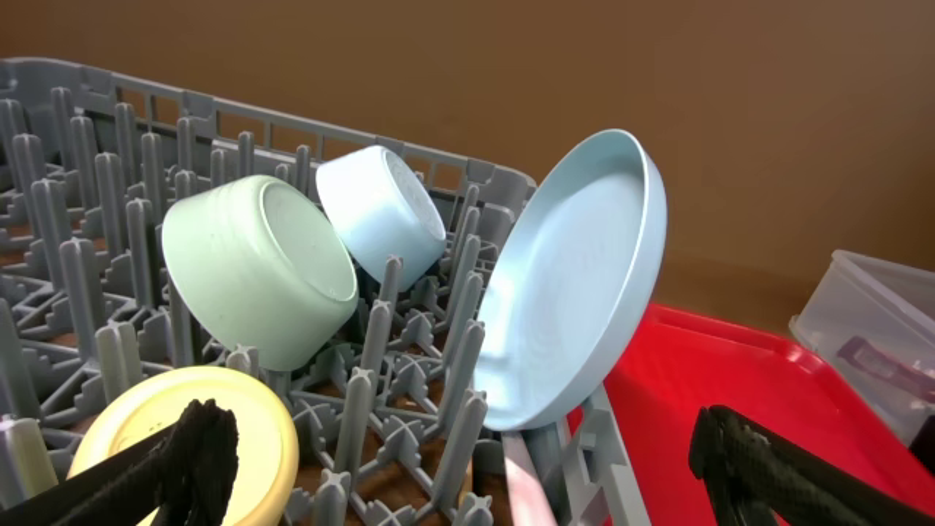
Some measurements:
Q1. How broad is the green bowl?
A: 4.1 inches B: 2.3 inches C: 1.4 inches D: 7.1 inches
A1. A

